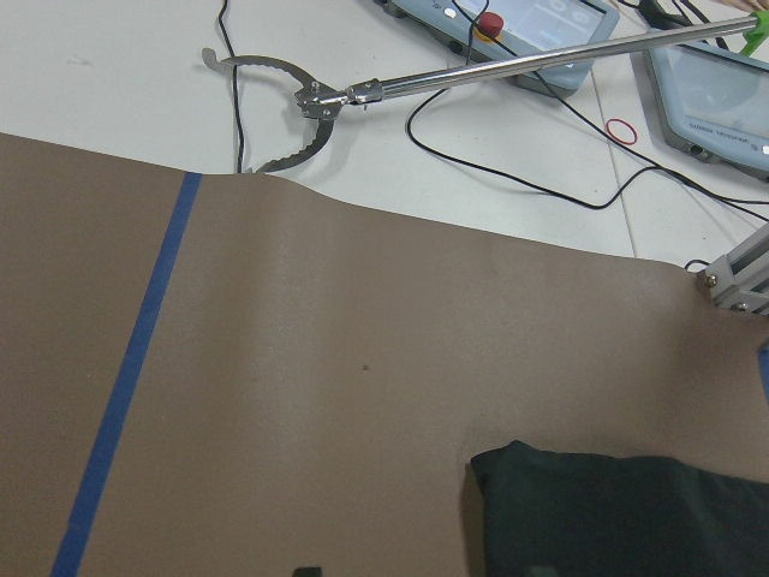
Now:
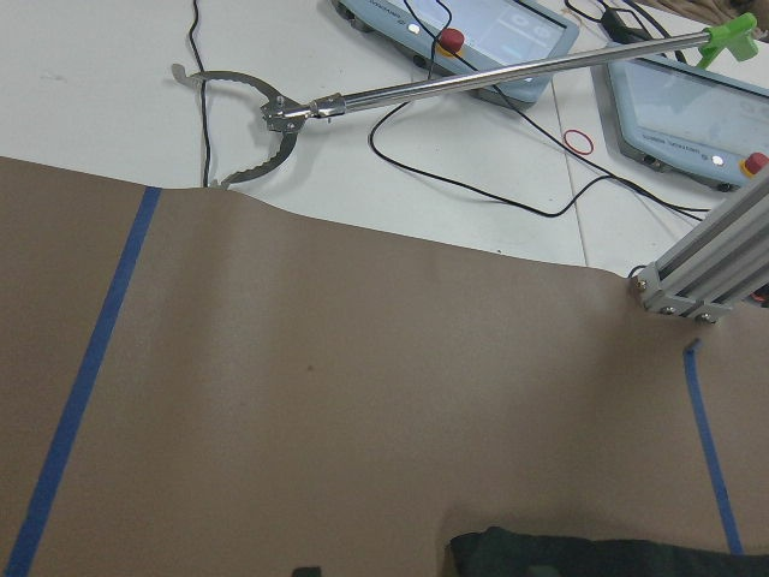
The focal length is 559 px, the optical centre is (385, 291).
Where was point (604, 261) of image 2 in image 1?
[655, 255]
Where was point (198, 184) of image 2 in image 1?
[233, 172]
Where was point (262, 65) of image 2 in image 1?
[294, 51]
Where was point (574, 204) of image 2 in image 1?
[621, 196]
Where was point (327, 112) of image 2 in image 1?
[364, 98]
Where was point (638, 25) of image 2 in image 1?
[677, 11]
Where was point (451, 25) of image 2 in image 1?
[488, 9]
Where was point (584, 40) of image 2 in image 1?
[623, 26]
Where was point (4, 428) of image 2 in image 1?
[41, 431]
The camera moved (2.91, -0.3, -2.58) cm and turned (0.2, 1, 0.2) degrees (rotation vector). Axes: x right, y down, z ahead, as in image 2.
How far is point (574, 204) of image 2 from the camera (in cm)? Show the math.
In image 1: (621, 196)
Lens distortion: small
Without the rotation = (621, 196) rotated by (-0.2, -1, -0.2) degrees = (609, 198)
Parallax in x = 609 - 574 = 35 px
Pixels from centre = 609 - 385 = 224 px
Depth = (focal length · move right - pixels from centre · move ahead) / parallax = (559 · 2.91 - 224 · (-2.58)) / 35 = (1626.69 - (-577.92)) / 35 = 2204.61 / 35 = 63.0 cm
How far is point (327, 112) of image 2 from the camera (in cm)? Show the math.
In image 1: (364, 98)
Lens distortion: small
Without the rotation = (364, 98) rotated by (-0.2, -1, -0.2) degrees = (354, 100)
Parallax in x = 354 - 327 = 27 px
Pixels from centre = 354 - 385 = -31 px
Depth = (focal length · move right - pixels from centre · move ahead) / parallax = (559 · 2.91 - (-31) · (-2.58)) / 27 = (1626.69 - 79.98) / 27 = 1546.71 / 27 = 57.3 cm
